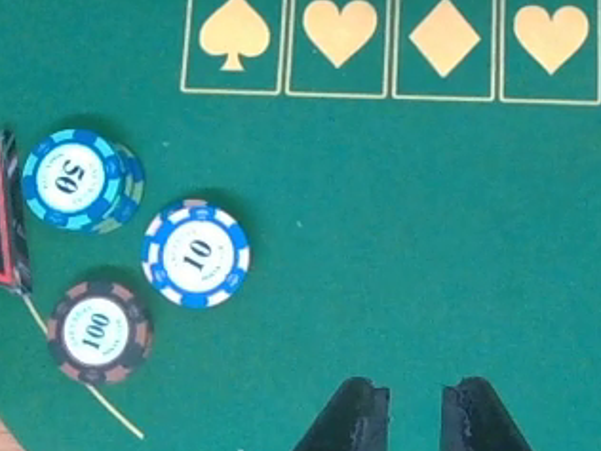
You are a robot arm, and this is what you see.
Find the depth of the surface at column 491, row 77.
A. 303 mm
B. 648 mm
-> A
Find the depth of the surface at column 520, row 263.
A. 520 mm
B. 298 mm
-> B
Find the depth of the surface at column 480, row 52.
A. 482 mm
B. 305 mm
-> B
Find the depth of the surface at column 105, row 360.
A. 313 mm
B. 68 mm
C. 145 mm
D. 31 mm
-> A
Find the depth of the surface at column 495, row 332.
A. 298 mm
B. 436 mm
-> A
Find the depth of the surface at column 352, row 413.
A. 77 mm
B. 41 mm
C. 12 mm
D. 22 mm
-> A
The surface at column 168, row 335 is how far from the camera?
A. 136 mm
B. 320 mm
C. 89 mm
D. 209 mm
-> B
